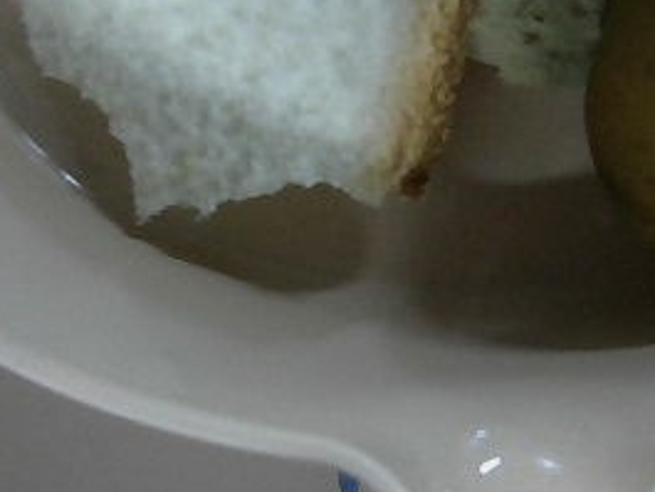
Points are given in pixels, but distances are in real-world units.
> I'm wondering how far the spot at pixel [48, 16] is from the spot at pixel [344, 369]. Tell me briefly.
Roughly 0.085 meters in a straight line.
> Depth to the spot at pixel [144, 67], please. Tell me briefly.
0.216 meters, roughly.
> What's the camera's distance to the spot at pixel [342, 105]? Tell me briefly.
About 0.213 meters.
